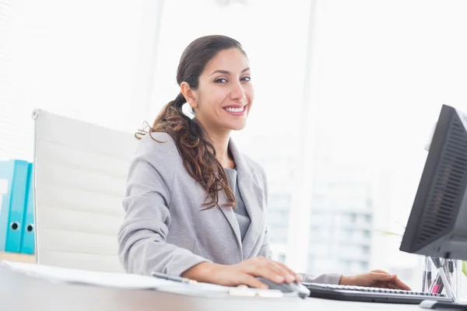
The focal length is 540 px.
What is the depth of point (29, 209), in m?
2.37
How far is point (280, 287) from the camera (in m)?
0.69
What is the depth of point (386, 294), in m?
0.91
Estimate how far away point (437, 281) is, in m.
1.16
